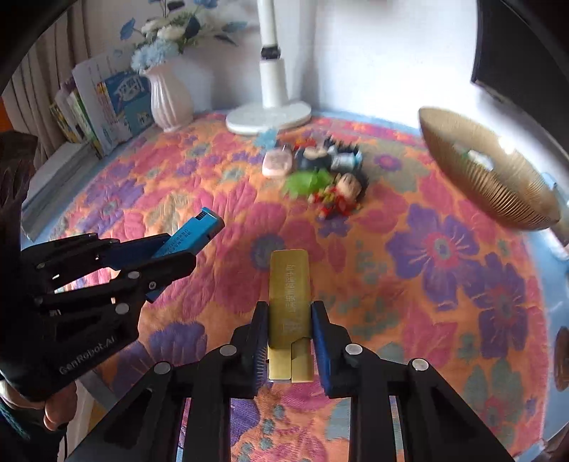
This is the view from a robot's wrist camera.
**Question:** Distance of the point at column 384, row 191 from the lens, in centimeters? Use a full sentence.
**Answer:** The point at column 384, row 191 appears at a camera distance of 21.8 centimeters.

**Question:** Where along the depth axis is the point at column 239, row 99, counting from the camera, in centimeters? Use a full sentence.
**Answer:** The camera is separated from the point at column 239, row 99 by 43.1 centimeters.

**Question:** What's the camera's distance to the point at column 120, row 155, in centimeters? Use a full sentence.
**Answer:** The point at column 120, row 155 sits 34.1 centimeters from the camera.

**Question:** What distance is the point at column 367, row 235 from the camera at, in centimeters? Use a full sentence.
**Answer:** The camera is separated from the point at column 367, row 235 by 18.4 centimeters.

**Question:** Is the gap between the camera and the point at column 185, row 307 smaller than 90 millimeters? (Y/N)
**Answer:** N

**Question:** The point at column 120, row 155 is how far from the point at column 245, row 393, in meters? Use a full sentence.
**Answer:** The Euclidean distance from the point at column 245, row 393 to the point at column 120, row 155 measures 0.516 meters.

